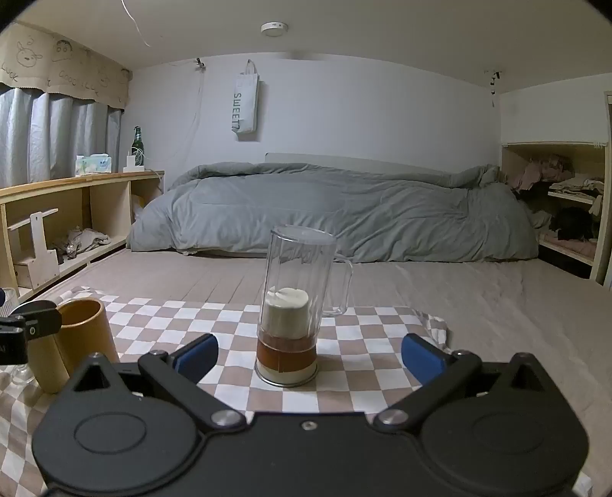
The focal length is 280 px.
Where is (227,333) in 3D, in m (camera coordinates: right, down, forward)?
(-0.131, 0.103, 0.412)

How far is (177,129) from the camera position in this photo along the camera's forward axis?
1.24 meters

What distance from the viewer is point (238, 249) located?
3.321 feet

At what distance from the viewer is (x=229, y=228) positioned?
1.00m

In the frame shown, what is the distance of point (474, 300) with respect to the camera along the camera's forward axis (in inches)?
28.42

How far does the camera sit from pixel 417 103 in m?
1.25

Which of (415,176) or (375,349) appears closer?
(375,349)

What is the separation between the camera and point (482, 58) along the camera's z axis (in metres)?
0.88

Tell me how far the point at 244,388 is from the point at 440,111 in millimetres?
1581

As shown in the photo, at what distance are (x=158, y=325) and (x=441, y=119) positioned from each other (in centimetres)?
157.1

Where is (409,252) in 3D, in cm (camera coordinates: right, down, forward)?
(37.6, -5.2, 106.3)

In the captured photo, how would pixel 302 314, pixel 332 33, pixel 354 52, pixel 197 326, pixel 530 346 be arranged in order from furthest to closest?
pixel 354 52 → pixel 332 33 → pixel 530 346 → pixel 197 326 → pixel 302 314

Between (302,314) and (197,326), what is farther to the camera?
(197,326)

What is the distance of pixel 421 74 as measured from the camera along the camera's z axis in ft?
3.93

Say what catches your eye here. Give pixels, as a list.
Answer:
- glass mug (297,301)

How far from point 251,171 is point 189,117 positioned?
0.48 meters

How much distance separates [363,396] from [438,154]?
1428 mm

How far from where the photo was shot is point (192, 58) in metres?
1.11
